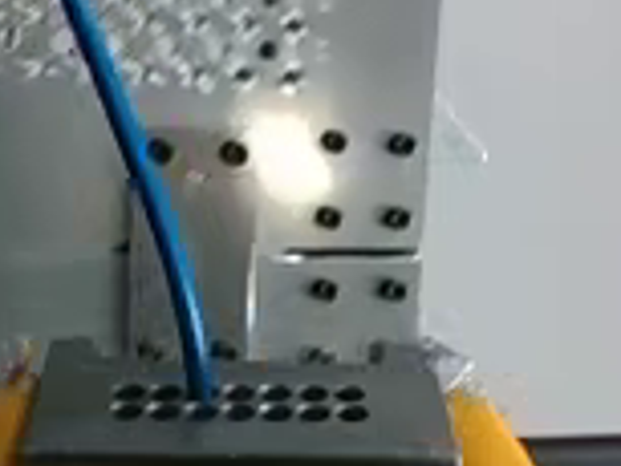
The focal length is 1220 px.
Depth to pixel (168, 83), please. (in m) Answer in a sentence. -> The z-distance from the camera to pixel (168, 83) is 0.468 m.
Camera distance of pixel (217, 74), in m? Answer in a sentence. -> The distance from the camera to pixel (217, 74) is 0.473 m.
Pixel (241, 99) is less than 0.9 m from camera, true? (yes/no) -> yes
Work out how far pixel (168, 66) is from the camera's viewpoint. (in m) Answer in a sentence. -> From the viewpoint of this photo, pixel (168, 66) is 0.467 m away.
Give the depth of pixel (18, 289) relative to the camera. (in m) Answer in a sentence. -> Pixel (18, 289) sits 0.460 m from the camera.
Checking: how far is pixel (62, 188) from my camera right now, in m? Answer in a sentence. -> Looking through the camera, pixel (62, 188) is about 0.461 m away.
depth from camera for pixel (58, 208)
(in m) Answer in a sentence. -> The z-distance from the camera to pixel (58, 208) is 0.461 m.
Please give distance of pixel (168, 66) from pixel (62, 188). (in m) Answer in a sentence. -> Going straight from pixel (168, 66) to pixel (62, 188) covers 0.062 m.
